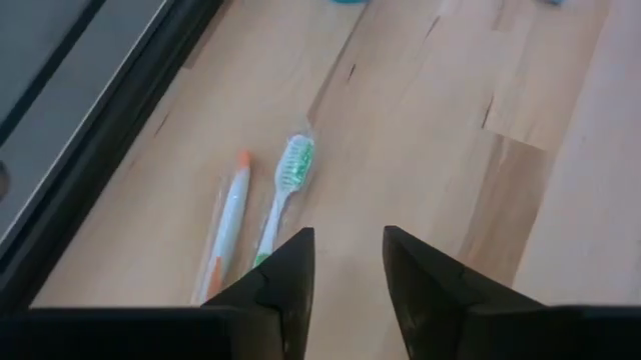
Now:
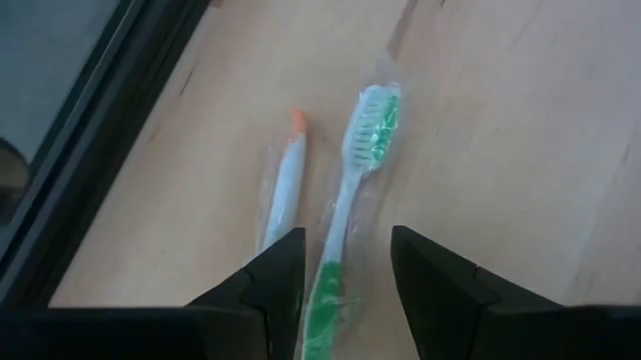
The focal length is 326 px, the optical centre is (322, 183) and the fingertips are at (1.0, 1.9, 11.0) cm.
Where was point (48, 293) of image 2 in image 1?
[34, 292]
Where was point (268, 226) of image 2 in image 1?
[220, 230]
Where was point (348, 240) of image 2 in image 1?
[277, 238]
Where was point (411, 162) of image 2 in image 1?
[320, 186]
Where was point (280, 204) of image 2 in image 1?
[229, 215]
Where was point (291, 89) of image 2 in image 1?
[239, 135]
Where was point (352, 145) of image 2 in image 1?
[281, 175]
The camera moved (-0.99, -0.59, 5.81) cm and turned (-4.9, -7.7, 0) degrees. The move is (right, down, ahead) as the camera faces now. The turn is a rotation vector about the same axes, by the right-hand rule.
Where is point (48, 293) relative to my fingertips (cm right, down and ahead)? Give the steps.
Same point in image 1: (34, 292)
Lens distortion: small
Without the rotation = (34, 292) rotated by (4.9, 7.7, 0) degrees = (109, 253)
Disparity in x = 109 - 48 = 61 px
Pixels from centre = 109 - 322 = -213 px
Depth = (focal length * move right - pixels from centre * move ahead) / disparity = (326 * (-0.99) - (-213) * 5.81) / 61 = (-322.74 - (-1237.53)) / 61 = 914.79 / 61 = 15.0 cm
Right of the camera: about -12.8 cm
Down from the camera: about 5.2 cm
From the fingertips = (right, down, depth) - fingertips = (-12.8, 5.2, 15.0) - (1.0, 1.9, 11.0) = (-13.8, 3.3, 4.0) cm
Is that point where the fingertips would close? no
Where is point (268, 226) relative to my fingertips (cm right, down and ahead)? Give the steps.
Same point in image 1: (220, 230)
Lens distortion: small
Without the rotation = (220, 230) rotated by (4.9, 7.7, 0) degrees = (267, 201)
Disparity in y = 201 - 226 = -25 px
Pixels from centre = 201 - 183 = 18 px
Depth = (focal length * move down - pixels from centre * move ahead) / disparity = (326 * (-0.59) - 18 * 5.81) / (-25) = (-192.34 - 104.58) / (-25) = -296.92 / (-25) = 11.9 cm
Right of the camera = (x - centre x) * depth / focal length = (268 - 322) * 11.9 / 326 = -2.0 cm
Down from the camera = (y - centre y) * depth / focal length = (226 - 183) * 11.9 / 326 = 1.6 cm
From the fingertips = (right, down, depth) - fingertips = (-2.0, 1.6, 11.9) - (1.0, 1.9, 11.0) = (-3.0, -0.3, 0.9) cm
Is that point where the fingertips would close? maybe
